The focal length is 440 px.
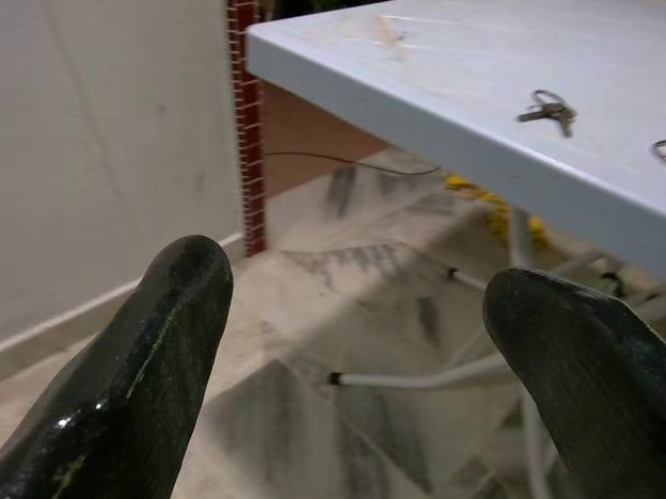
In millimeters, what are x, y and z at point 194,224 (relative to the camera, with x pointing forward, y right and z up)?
(1018, -324, 59)

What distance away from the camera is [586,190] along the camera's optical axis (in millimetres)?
270

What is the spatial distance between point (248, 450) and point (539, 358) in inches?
33.83

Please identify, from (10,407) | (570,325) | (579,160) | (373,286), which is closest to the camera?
(570,325)

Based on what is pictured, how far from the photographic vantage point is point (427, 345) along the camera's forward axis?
0.994 meters

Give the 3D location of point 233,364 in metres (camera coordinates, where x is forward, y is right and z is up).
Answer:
(0.941, -0.217, -0.248)

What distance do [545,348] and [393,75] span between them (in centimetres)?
33.7

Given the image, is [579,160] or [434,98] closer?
[579,160]

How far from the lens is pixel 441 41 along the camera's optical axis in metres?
0.456

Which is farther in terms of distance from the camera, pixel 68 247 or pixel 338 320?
pixel 338 320

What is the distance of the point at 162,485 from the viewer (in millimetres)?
69

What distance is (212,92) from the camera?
88.9 cm

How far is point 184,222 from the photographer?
99.5 cm

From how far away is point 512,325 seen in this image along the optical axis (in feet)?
0.310

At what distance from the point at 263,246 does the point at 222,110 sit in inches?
15.44

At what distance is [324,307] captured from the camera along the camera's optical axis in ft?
3.473

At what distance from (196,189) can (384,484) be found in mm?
722

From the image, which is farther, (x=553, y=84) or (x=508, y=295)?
(x=553, y=84)

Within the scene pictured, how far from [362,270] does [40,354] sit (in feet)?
2.468

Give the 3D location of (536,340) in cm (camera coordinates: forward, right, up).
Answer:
(8.5, 4.0, -1.8)

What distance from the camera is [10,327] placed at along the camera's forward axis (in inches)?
33.50

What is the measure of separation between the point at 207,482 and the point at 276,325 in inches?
13.65

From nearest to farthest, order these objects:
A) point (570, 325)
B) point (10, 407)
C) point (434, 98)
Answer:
1. point (570, 325)
2. point (434, 98)
3. point (10, 407)
